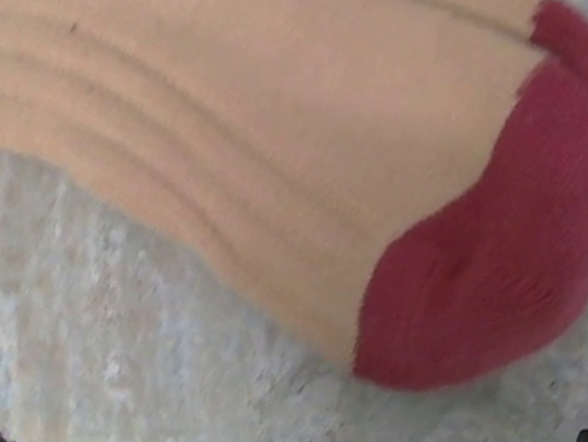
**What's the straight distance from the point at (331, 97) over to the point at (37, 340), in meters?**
0.098 m

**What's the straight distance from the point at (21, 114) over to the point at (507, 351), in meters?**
0.143 m

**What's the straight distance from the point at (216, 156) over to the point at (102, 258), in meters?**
0.040 m

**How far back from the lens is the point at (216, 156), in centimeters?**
17.1 cm

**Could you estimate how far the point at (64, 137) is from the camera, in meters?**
0.184 m

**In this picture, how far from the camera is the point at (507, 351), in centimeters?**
13.2 cm

